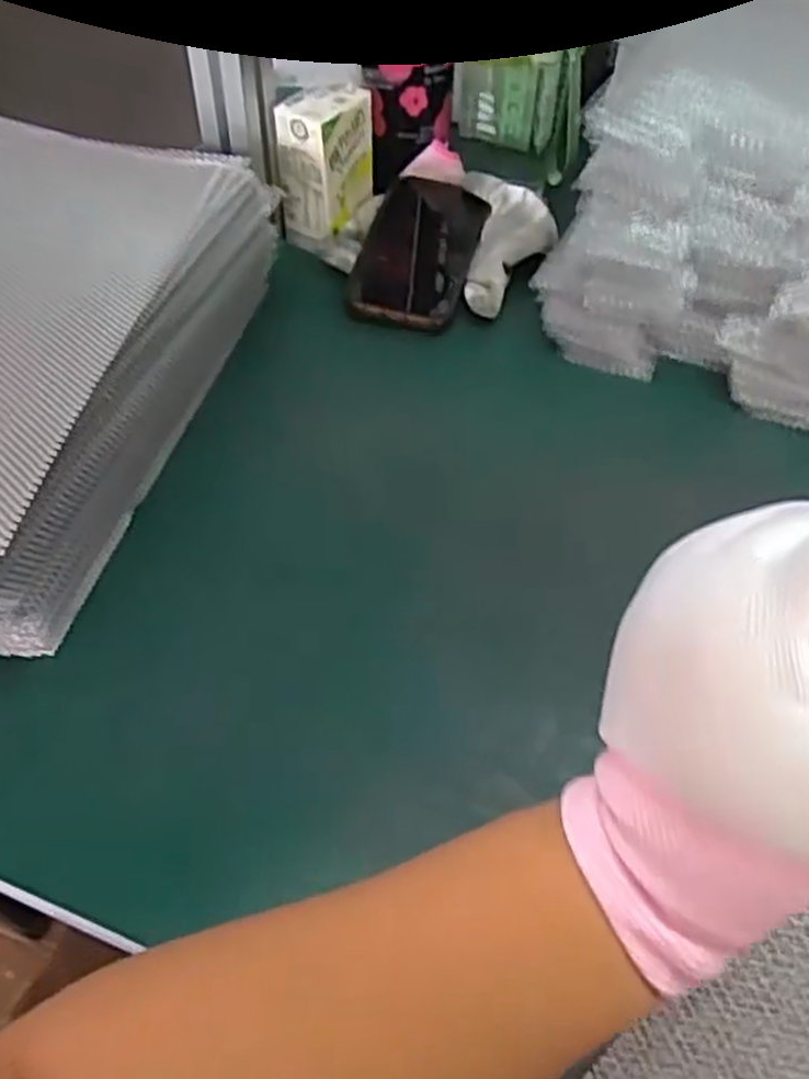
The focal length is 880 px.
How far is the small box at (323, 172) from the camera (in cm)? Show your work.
Edge pixels: (318, 88), (330, 238)
Actual size: about 11.4 cm
Apparent size = sqrt((330 - 318)^2 + (238 - 88)^2) = 150 px
Distance = focal length * actual size / apparent size = 880 * 11.4 / 150 = 66.9 cm
